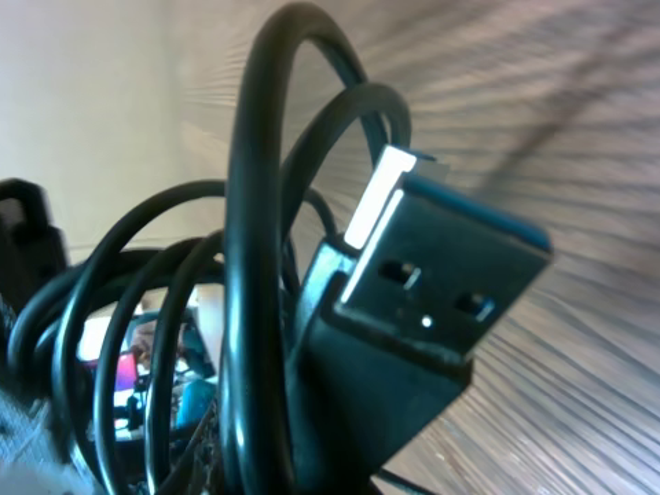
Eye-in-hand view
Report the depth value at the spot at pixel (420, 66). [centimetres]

18.5 cm.

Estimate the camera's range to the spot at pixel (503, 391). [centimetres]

16.7 cm.

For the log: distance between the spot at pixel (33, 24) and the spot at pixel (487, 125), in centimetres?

78.2 cm.

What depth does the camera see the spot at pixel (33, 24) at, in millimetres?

652 mm.

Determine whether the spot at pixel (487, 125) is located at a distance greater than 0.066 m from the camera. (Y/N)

Y.

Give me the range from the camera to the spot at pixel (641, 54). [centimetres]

11.3 cm.

